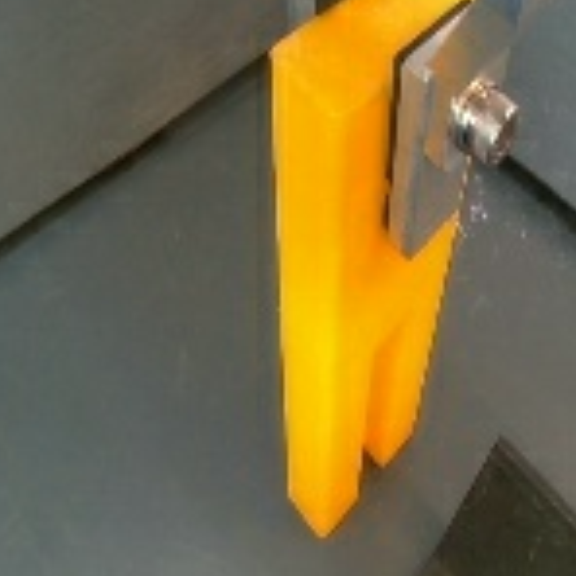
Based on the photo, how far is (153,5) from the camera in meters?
0.318

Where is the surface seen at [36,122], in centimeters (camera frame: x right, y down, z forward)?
(-11.6, -5.8, 29.4)

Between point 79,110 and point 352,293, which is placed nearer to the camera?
point 352,293

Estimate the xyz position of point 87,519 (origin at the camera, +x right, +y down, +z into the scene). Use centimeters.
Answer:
(-7.5, 6.5, 23.4)

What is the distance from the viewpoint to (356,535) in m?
0.228

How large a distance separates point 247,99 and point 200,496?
0.176 m

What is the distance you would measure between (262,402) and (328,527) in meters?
0.051

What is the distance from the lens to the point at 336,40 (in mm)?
123

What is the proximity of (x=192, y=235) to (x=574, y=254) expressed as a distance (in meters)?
0.187

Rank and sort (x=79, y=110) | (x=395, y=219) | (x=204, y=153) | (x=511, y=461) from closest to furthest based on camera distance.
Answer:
1. (x=395, y=219)
2. (x=511, y=461)
3. (x=79, y=110)
4. (x=204, y=153)

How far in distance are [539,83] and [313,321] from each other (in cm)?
21.1

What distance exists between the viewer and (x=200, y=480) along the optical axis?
9.44 inches

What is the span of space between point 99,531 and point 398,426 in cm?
11.5

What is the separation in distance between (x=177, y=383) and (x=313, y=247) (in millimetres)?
140

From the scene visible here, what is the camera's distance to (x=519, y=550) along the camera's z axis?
7.84 inches

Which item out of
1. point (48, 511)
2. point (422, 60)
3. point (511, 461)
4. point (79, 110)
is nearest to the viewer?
point (422, 60)

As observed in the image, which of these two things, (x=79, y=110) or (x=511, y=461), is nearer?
(x=511, y=461)

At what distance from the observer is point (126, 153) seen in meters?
0.320

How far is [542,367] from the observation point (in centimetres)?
26.0

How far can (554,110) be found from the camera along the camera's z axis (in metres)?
0.297

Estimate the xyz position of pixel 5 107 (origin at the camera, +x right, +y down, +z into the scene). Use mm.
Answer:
(-127, -62, 287)

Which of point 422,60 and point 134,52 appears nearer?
point 422,60

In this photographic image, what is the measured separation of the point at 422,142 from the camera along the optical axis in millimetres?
114
